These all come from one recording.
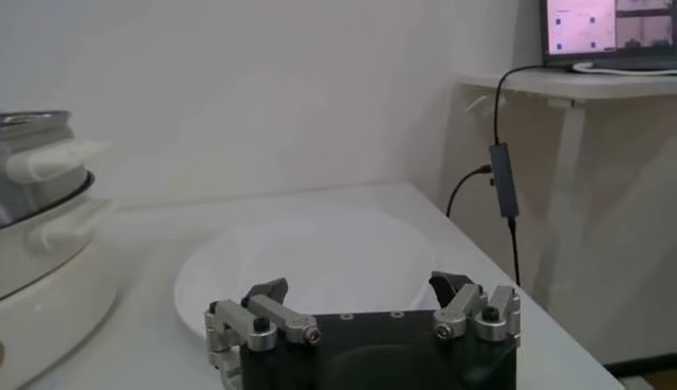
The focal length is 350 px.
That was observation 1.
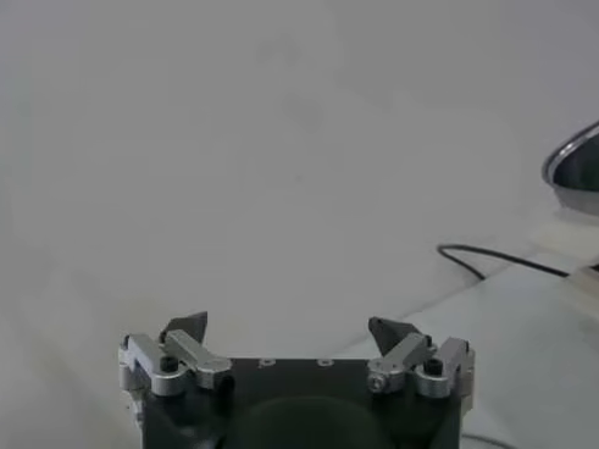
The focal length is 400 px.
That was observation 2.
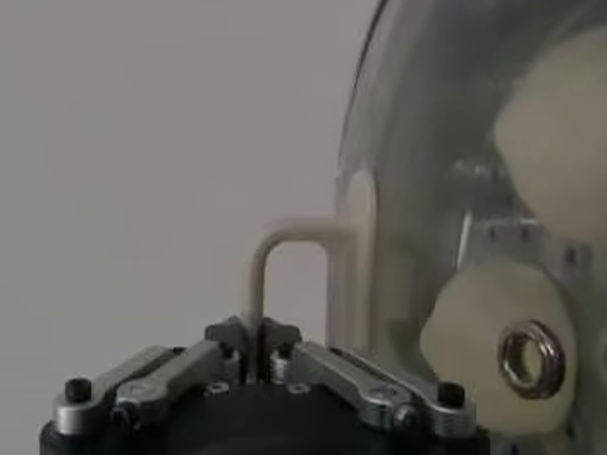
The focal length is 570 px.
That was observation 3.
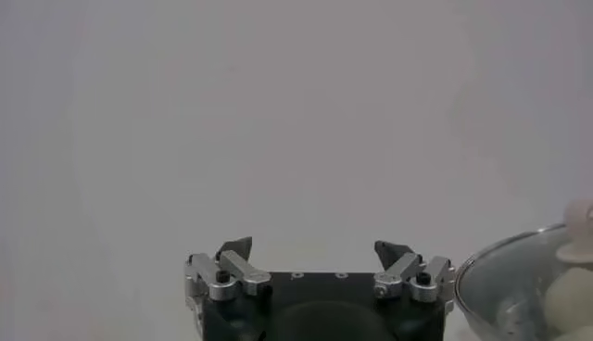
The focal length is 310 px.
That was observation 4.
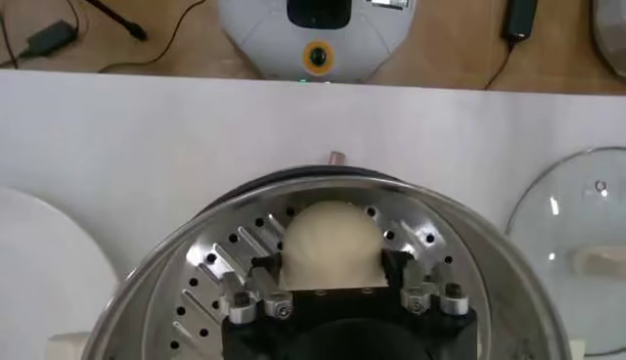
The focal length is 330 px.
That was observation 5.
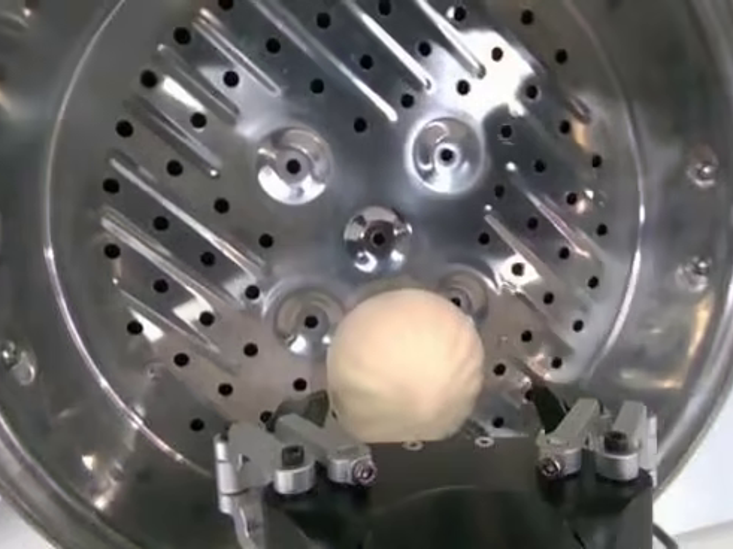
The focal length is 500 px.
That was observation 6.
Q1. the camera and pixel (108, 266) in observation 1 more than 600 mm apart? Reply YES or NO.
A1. NO.

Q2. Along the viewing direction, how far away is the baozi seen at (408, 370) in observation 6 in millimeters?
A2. Approx. 203 mm.

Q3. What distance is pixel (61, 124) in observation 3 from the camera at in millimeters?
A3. Approx. 519 mm.

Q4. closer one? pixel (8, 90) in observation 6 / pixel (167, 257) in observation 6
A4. Pixel (8, 90) in observation 6.

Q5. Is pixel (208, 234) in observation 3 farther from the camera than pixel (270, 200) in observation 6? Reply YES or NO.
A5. YES.

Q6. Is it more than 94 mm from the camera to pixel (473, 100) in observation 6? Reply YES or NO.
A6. YES.

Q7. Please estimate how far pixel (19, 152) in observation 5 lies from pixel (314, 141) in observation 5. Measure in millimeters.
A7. Approx. 327 mm.

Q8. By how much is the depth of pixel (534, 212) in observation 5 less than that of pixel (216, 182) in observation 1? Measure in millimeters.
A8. 344 mm.

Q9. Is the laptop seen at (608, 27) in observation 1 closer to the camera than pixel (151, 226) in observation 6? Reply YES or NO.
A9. NO.

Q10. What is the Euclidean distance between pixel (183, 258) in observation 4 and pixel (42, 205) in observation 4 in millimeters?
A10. Approx. 243 mm.

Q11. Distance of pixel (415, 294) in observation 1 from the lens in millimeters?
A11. Approx. 392 mm.

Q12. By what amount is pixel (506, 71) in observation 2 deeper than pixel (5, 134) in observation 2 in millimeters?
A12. Approx. 126 mm.

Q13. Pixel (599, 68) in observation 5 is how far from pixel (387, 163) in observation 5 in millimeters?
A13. Approx. 1394 mm.

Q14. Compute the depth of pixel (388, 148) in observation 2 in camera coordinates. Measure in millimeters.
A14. Approx. 643 mm.

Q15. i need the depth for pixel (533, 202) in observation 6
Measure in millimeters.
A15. Approx. 233 mm.

